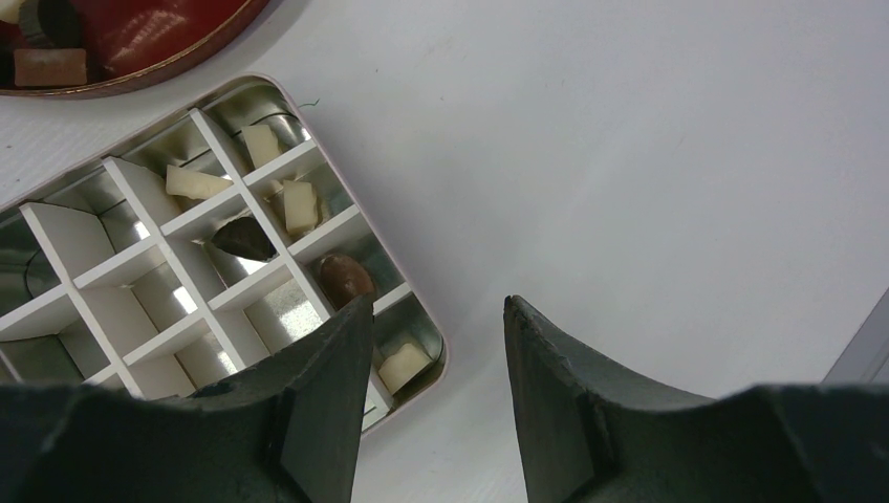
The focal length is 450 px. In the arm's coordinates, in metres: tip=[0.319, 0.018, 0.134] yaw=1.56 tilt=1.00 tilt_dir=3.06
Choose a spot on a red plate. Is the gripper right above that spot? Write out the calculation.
Red plate: at (149, 37)
Going straight down, the gripper lands at: (423, 303)
Error right in the image ≈ -0.164 m
Error up in the image ≈ 0.159 m
Image right, in the arm's axes = (cos(yaw), sin(yaw)) = (cos(1.56), sin(1.56)) = (0.011, 1.000)
Image up, in the arm's axes = (-sin(yaw), cos(yaw)) = (-1.000, 0.011)
Move = error right × image right + error up × image up = -0.164 × (0.011, 1.000) + 0.159 × (-1.000, 0.011) = (-0.161, -0.162) m
Target = tip + move = (0.319, 0.018) + (-0.161, -0.162) = (0.158, -0.144) m
Length of the move = √((-0.161)² + (-0.162)²) = 0.228 m
Lined up (within 0.02 m)? 0.228 ≥ 0.02, so no
